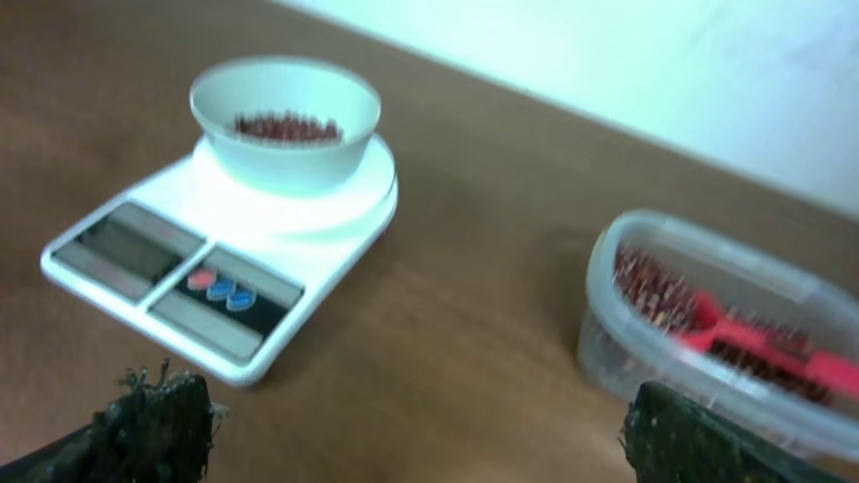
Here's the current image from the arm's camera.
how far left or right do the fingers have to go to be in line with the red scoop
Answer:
0.203 m right
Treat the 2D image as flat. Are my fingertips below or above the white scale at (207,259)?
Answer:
Below
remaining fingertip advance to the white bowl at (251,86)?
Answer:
0.267 m
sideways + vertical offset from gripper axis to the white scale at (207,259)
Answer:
0.134 m left, then 0.049 m down
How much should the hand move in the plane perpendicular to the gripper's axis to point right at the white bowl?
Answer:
0.131 m left, then 0.042 m up
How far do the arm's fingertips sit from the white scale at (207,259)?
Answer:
0.217 m
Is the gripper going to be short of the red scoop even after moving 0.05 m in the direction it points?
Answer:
Yep
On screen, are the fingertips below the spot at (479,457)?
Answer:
Nope
